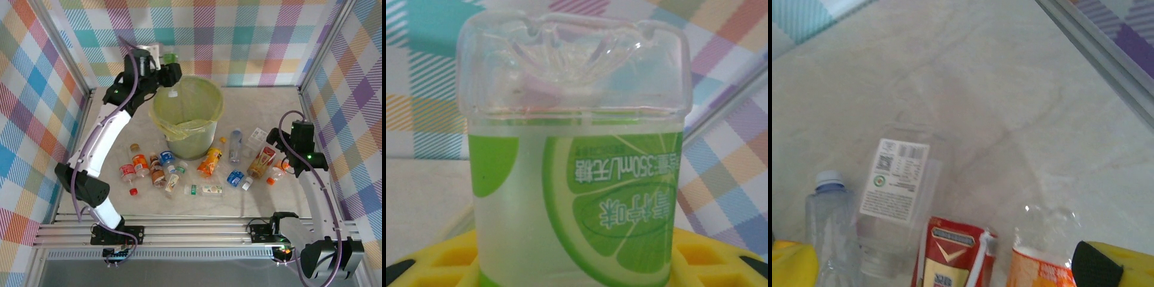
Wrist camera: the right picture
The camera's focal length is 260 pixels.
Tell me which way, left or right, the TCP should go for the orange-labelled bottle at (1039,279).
right

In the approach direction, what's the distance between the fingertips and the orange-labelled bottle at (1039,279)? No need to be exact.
7 centimeters

